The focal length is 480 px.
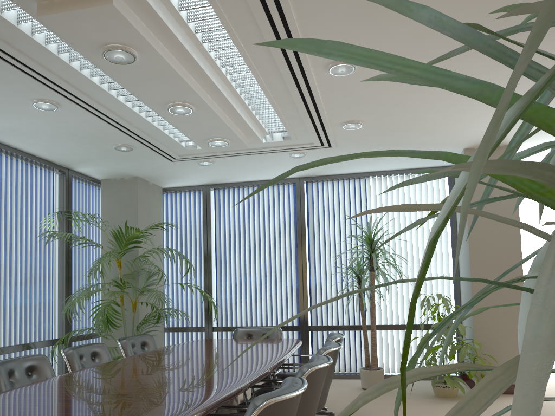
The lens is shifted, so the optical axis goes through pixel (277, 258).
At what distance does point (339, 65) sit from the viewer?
12.0 ft

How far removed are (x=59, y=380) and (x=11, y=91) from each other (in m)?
2.47

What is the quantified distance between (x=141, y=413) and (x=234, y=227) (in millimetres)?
5522

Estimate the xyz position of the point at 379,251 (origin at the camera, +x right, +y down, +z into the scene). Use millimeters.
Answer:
(1521, -108, 7155)

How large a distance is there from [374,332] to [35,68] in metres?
4.69

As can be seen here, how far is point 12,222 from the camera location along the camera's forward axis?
5544 mm

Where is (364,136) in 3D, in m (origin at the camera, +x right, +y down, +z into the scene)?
(0.99, -1.39, 5.43)

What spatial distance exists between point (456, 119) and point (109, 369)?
4.10 metres

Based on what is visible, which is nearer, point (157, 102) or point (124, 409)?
point (124, 409)

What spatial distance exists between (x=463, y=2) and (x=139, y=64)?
6.89ft

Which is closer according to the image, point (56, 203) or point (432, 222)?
point (56, 203)

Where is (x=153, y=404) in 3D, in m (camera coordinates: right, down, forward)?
(-0.64, 0.75, 2.46)

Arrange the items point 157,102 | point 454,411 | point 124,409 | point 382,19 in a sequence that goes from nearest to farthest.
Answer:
1. point 454,411
2. point 124,409
3. point 382,19
4. point 157,102

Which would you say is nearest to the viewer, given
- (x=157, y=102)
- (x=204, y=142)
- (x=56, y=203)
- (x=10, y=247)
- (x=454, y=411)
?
(x=454, y=411)

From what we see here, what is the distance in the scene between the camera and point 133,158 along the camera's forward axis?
6.08 metres

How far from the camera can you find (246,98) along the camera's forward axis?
14.2 feet

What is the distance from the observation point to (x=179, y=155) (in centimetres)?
597

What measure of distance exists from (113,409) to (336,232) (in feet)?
17.5

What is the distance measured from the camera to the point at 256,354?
14.1 ft

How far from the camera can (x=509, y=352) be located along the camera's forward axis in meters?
5.77

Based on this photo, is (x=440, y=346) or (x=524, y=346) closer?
(x=524, y=346)

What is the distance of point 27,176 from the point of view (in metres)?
5.90

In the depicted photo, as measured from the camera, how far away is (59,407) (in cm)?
245
